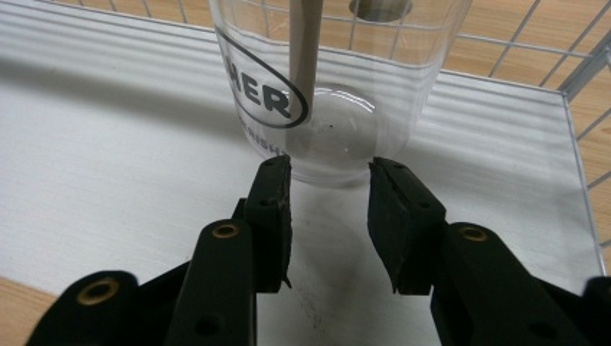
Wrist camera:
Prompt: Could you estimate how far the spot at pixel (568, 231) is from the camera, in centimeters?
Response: 11.7 centimeters

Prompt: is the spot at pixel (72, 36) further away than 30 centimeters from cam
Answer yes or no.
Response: no

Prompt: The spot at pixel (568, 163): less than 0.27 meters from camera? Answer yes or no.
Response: yes

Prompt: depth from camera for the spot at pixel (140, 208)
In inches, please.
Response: 4.9 inches

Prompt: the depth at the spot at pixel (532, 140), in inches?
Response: 5.5 inches

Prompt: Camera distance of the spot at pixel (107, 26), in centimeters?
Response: 19.0 centimeters

